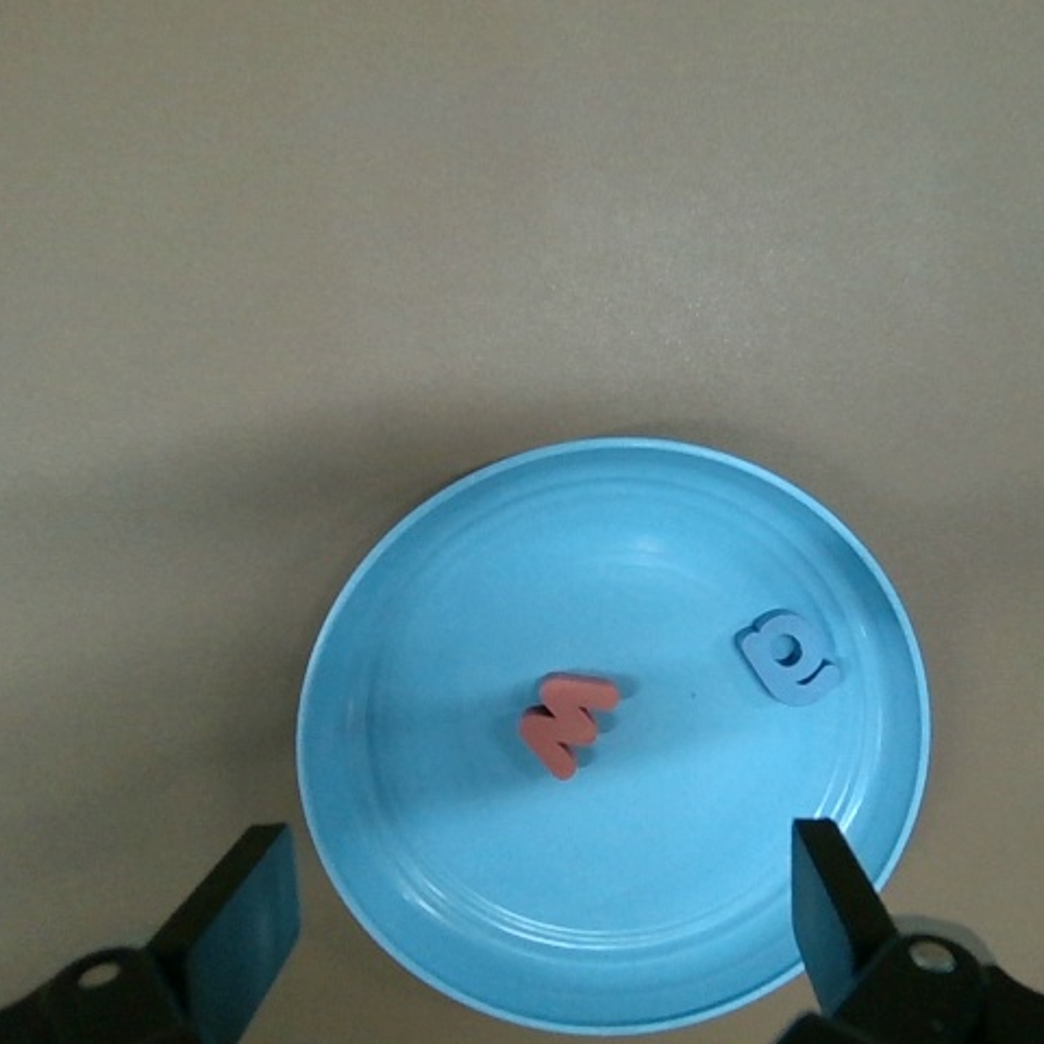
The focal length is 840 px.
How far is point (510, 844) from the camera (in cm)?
28.4
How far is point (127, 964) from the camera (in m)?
0.10
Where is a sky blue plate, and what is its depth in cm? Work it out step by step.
Pixel: (603, 901)
Edge pixels: (393, 954), (831, 515)
Size in pixels = sqrt((831 - 393)^2 + (954 - 515)^2) = 620 px
Real size ≈ 19.5 cm
Depth = focal length * real size / size in pixels = 840 * 19.5 / 620 = 26.4 cm
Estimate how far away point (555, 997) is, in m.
0.28
